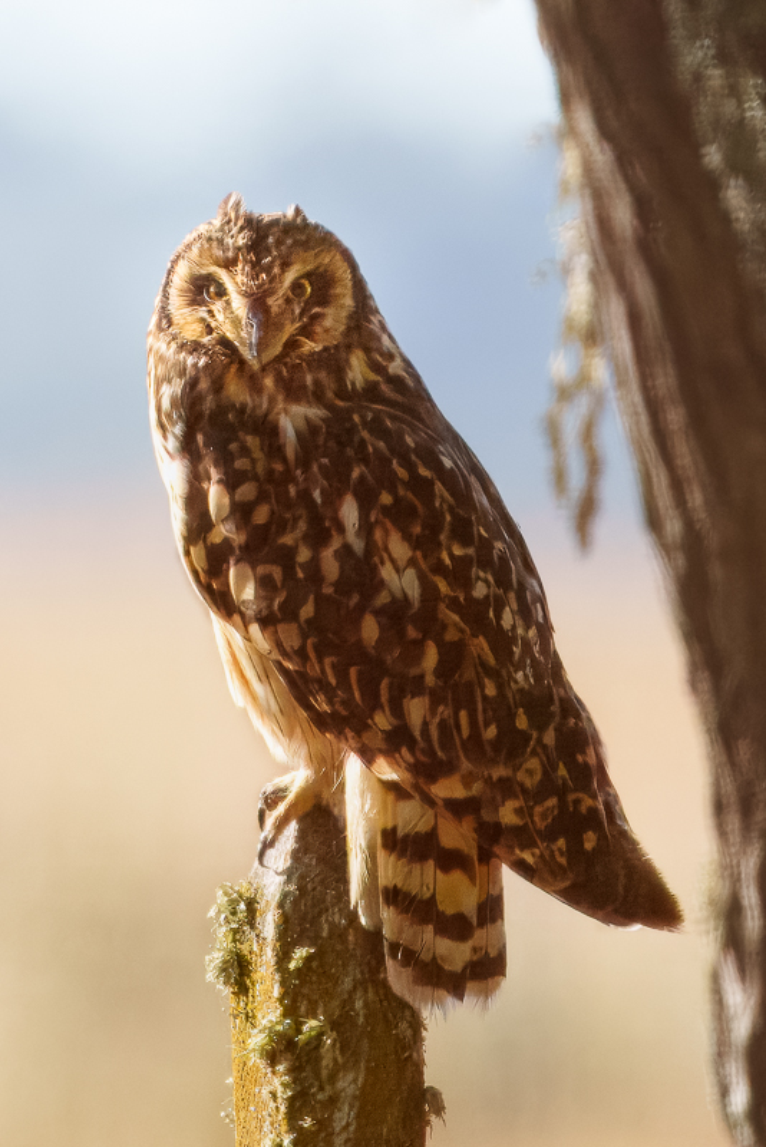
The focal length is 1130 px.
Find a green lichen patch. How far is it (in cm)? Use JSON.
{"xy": [231, 938], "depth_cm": 48.8}
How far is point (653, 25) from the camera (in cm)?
22.4
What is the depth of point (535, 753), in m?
0.46
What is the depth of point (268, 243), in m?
0.43
